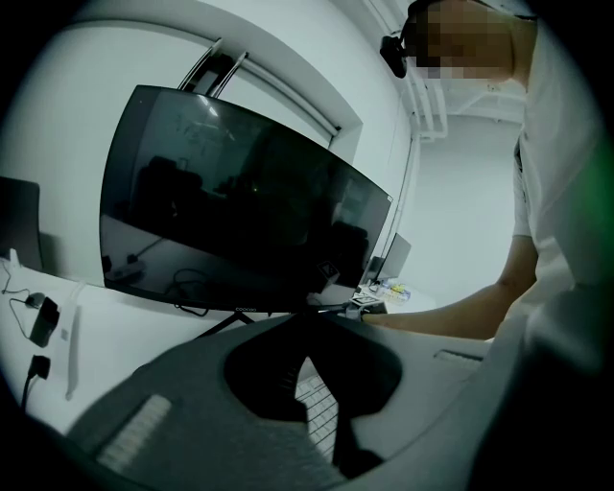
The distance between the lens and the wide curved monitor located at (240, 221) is 0.226 m.
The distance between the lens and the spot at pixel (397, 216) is 1.501 m.
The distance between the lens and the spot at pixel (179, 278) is 0.205 m.
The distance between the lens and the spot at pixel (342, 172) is 0.279 m.
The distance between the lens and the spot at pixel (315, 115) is 0.696 m.
